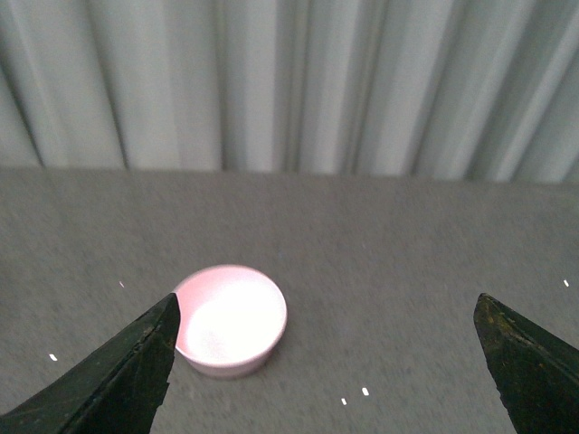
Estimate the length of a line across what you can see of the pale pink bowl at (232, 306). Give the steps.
Actual size ≈ 12.0 cm
Edges: (229, 265), (232, 377)
Size in the image = √((232 − 229)² + (377 − 265)²) = 112 px
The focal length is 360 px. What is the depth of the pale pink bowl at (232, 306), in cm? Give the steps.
Distance = focal length × actual size ÷ size in the image = 360 × 12.0 ÷ 112 = 38.6 cm
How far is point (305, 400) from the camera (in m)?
0.352
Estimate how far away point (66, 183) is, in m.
0.608
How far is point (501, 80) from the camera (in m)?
0.610
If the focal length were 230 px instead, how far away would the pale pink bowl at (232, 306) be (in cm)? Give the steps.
Distance = focal length × actual size ÷ size in the image = 230 × 12.0 ÷ 112 = 24.6 cm
